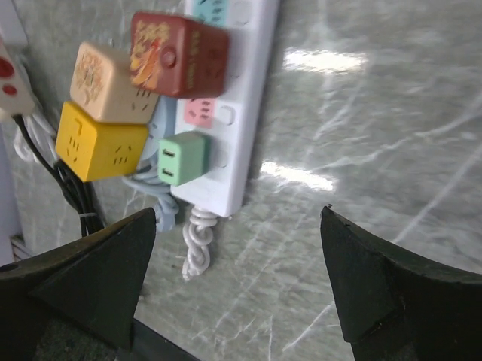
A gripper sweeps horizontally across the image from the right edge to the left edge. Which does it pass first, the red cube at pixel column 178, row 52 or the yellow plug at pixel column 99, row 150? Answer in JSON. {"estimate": "the red cube"}
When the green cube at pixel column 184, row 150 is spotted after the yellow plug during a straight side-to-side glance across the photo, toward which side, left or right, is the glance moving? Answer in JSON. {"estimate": "right"}
